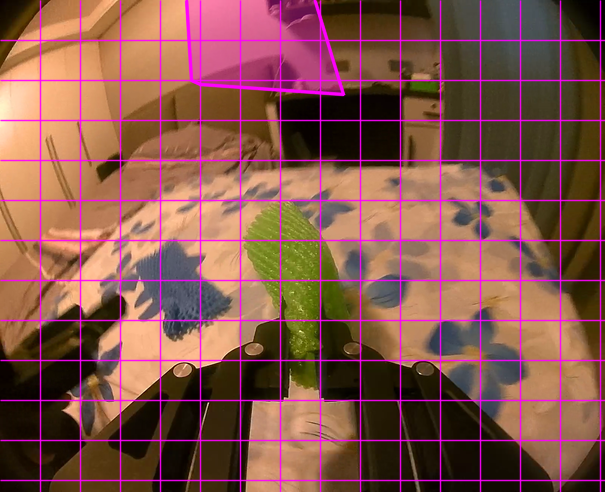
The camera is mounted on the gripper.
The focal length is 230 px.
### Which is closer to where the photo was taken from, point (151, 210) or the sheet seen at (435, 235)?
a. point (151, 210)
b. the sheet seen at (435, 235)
b. the sheet seen at (435, 235)

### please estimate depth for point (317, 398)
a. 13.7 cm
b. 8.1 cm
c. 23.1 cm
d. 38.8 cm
a. 13.7 cm

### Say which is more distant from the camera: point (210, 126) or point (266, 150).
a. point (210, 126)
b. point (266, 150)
a. point (210, 126)

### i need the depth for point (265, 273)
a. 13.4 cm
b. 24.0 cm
a. 13.4 cm

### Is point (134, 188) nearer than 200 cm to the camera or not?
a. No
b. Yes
b. Yes

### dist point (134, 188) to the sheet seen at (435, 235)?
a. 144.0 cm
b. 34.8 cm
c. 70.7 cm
a. 144.0 cm

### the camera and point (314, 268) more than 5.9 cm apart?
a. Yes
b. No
a. Yes

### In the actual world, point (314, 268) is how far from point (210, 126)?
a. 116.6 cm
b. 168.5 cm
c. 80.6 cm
b. 168.5 cm

